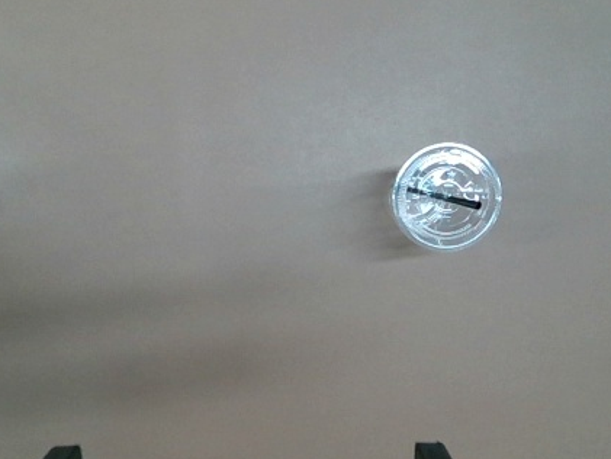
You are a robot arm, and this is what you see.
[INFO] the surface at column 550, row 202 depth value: 64.8 cm.
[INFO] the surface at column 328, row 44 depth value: 63.6 cm.
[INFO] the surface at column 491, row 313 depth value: 65.6 cm.
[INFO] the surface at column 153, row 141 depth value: 64.3 cm.
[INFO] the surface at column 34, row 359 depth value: 66.0 cm.
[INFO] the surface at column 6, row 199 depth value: 64.7 cm.
